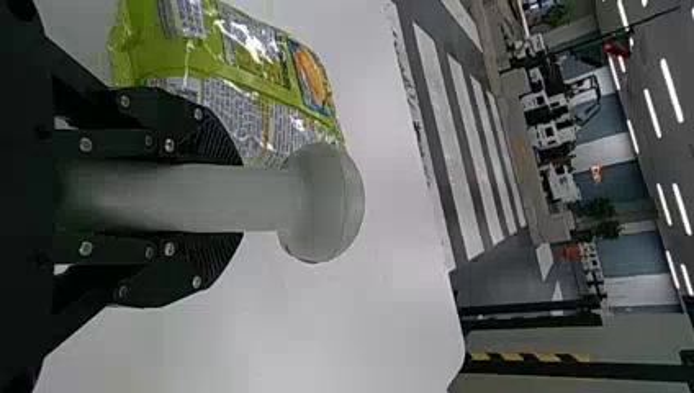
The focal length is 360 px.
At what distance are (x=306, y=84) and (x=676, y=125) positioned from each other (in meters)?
9.46

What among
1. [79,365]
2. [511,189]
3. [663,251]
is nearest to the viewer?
[79,365]

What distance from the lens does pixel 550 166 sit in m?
8.21

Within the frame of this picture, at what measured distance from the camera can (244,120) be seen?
25.6 cm

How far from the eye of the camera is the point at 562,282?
821.8 centimetres

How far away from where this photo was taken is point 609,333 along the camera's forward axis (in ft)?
7.24

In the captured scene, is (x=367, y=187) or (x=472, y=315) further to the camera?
(x=472, y=315)

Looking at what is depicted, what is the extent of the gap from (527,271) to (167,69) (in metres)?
5.70

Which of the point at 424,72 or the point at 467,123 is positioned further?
the point at 467,123

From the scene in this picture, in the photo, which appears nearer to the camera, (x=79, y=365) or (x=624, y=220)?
(x=79, y=365)

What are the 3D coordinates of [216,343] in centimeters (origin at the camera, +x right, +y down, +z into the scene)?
(-10.3, 11.3, 26.9)

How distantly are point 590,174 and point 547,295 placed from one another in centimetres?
884.6

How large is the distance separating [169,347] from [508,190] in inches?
218.63

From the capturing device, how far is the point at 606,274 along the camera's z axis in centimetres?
1219.1

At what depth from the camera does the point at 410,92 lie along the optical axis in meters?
2.85

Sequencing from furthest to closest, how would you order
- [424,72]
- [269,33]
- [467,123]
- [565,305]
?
[467,123] → [424,72] → [565,305] → [269,33]

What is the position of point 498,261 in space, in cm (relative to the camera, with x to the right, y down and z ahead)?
(160.4, 72.9, 390.1)

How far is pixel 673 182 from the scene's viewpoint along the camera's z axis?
8.46 m

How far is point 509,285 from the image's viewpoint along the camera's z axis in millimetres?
4064

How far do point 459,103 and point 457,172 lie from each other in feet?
3.53

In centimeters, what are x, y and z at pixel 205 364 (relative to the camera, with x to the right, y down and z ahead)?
(-10.7, 12.3, 25.7)

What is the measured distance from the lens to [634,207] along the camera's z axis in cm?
1197.0

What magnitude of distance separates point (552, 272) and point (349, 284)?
8063 mm
